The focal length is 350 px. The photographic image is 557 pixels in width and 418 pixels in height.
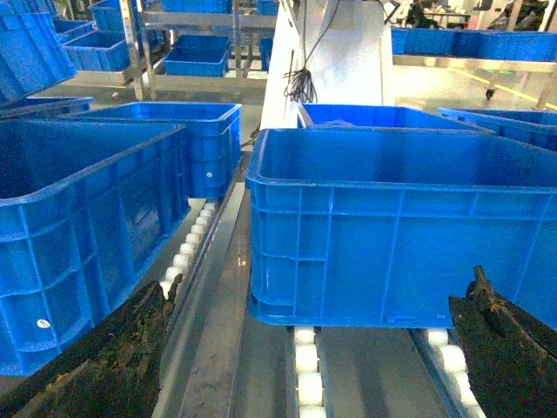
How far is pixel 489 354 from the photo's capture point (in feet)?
0.28

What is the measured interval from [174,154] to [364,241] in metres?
0.37

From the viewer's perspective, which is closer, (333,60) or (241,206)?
(241,206)

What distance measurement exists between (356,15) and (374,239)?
3.864 ft

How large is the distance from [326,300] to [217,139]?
45.0 cm

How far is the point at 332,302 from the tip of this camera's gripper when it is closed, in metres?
0.27

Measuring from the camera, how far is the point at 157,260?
55.4 cm

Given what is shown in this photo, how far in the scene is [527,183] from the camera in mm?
529

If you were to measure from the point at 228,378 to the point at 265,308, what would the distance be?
0.302 feet

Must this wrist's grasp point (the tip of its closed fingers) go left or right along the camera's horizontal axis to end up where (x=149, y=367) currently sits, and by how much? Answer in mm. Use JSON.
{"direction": "left", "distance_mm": 41}

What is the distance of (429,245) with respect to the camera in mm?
332

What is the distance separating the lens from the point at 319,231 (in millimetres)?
325

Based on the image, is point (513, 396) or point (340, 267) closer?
point (513, 396)

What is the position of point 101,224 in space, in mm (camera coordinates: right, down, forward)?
(-186, 7, 349)

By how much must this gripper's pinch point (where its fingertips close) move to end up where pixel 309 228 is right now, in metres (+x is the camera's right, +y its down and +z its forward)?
(0.012, -0.012, 0.224)

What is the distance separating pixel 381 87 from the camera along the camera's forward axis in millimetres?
1324

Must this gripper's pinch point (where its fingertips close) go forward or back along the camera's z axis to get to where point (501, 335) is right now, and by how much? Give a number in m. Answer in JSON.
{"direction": "back", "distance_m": 0.020}

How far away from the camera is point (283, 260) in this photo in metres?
0.34

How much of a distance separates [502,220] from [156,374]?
1.094 feet

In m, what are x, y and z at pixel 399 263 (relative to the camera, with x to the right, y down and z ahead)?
(0.109, 0.045, 0.340)

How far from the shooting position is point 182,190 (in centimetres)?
62.3

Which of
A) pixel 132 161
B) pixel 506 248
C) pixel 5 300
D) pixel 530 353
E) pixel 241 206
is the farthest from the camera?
pixel 241 206

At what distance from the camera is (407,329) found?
0.40 metres

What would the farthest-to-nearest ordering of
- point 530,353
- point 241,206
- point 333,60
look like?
point 333,60 → point 241,206 → point 530,353

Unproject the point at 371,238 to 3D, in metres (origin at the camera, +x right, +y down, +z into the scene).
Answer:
(0.078, 0.020, 0.328)

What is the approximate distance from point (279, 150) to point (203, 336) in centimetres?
38.6

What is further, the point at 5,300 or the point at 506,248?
the point at 506,248
